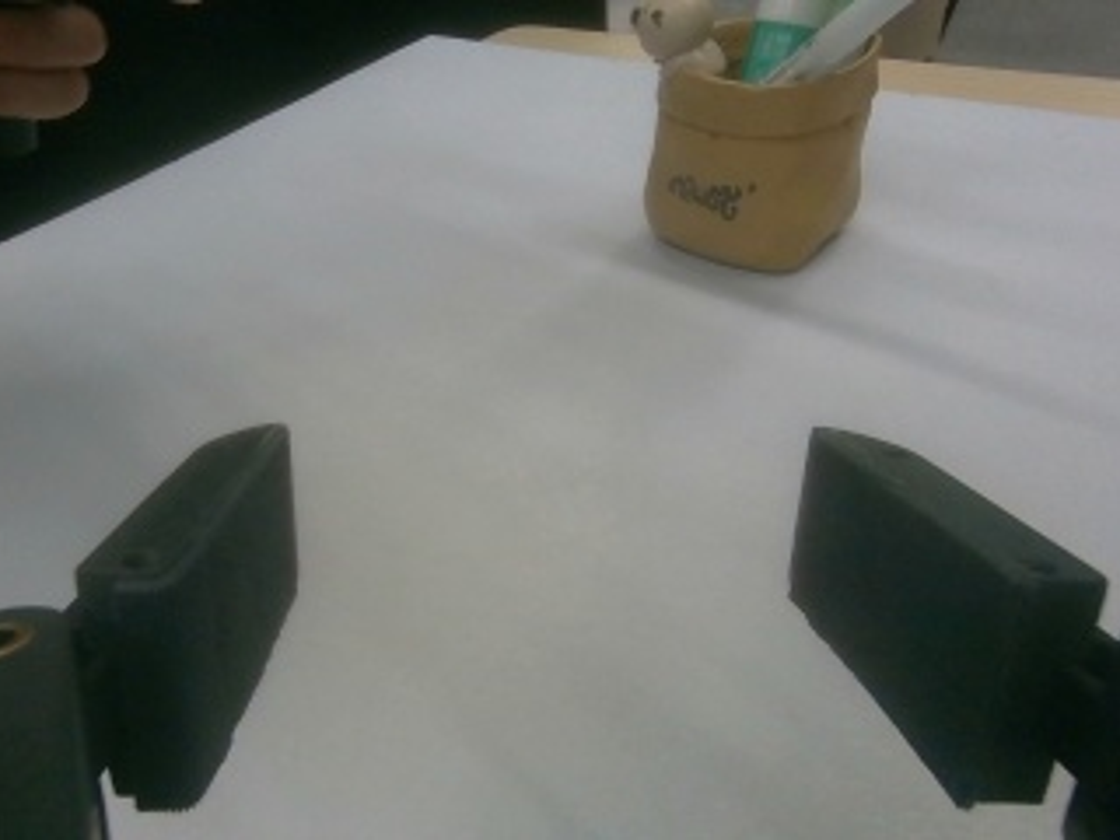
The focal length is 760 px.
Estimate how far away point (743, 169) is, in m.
0.281
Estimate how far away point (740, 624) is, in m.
0.198
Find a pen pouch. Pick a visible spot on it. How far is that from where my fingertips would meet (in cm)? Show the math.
Where the fingertips would meet: at (535, 465), depth ≈ 11.2 cm
Pen pouch: at (757, 148), depth ≈ 27.3 cm
Ahead = object depth - fingertip depth = 27.3 - 11.2 = 16.1 cm
Right of the fingertips ≈ 9.3 cm
Down from the fingertips ≈ -10.4 cm
Total distance = √(ahead² + right² + down²) = √(16.1² + 9.3² + (-10.4)²) = 21.3 cm
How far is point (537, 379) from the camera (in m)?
0.286
